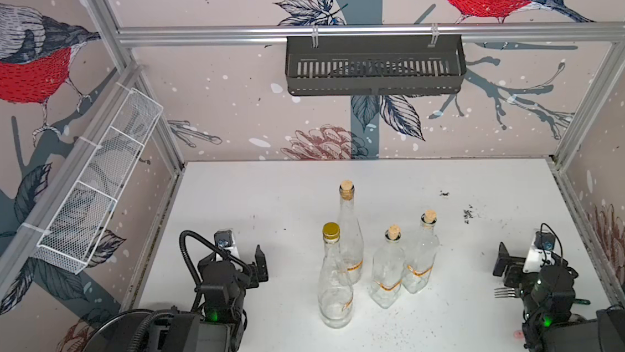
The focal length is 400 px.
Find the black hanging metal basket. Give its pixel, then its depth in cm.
(315, 65), 95.2 cm
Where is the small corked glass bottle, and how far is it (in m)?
(386, 285), 0.850 m
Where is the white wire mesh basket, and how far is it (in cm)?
(67, 245), 72.8 cm
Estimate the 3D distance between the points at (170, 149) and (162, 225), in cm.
23.2
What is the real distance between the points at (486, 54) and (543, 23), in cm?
14.0
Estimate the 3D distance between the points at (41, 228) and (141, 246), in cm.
45.0
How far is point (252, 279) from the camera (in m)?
0.855
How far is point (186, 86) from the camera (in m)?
1.076
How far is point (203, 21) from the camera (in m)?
0.945
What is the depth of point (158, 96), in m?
1.098
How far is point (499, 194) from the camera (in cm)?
115.2
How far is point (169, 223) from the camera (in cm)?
110.5
